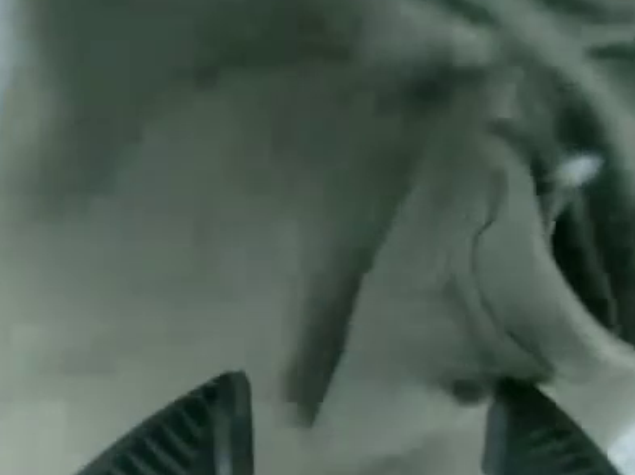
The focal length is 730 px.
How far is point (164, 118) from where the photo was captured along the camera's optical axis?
0.154 meters

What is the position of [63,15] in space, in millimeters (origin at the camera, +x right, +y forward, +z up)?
(-52, 150, 45)

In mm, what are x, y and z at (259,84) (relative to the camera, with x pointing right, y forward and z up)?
(-12, 151, 31)

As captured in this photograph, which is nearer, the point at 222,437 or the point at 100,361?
the point at 222,437

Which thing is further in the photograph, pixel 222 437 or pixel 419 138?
pixel 419 138

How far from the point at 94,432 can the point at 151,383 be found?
20 millimetres

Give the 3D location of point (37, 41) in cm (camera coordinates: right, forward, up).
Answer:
(-5.9, 15.5, 4.1)

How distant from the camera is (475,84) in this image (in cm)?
14.4

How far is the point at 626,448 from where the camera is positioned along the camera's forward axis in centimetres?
19.3

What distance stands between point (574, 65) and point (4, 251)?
12.7cm

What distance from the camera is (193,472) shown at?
106mm

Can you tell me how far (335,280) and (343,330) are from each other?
12mm

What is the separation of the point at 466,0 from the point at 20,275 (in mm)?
112

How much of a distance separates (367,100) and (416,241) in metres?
0.030

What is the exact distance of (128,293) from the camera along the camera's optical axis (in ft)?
0.542

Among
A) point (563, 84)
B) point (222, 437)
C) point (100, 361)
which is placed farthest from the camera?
point (100, 361)

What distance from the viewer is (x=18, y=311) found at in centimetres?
16.7

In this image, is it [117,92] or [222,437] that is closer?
[222,437]

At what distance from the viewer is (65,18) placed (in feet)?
0.492

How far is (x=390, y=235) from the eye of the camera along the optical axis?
15.5cm

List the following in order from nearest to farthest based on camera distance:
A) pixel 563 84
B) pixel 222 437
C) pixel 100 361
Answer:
pixel 222 437 < pixel 563 84 < pixel 100 361

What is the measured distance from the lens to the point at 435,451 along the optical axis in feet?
0.564

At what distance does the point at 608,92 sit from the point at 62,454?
5.82 inches
